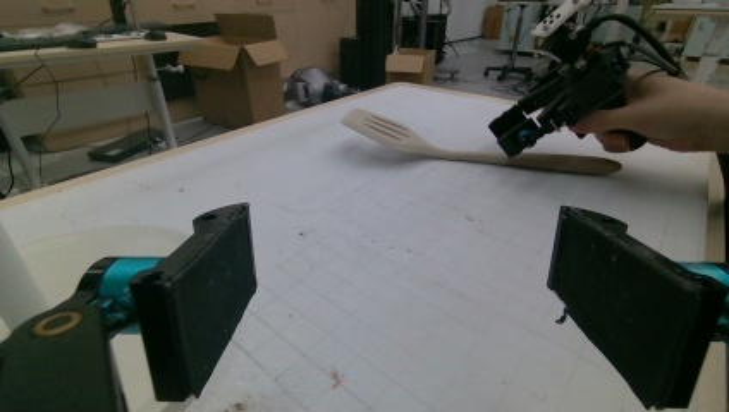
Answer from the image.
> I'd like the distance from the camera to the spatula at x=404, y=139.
I'd estimate 17.1 inches.
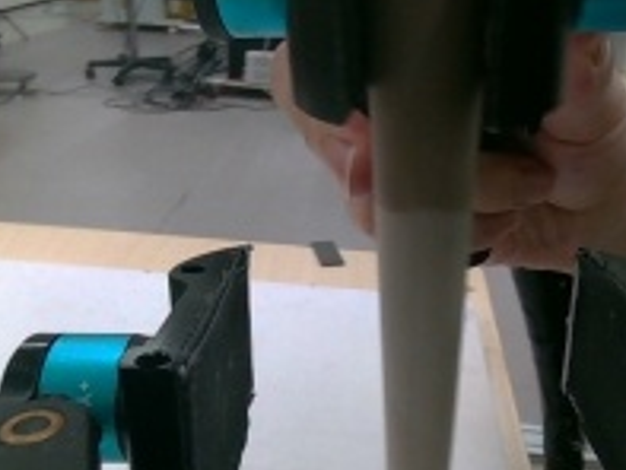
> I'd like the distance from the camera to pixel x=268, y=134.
I'd estimate 117.3 inches.
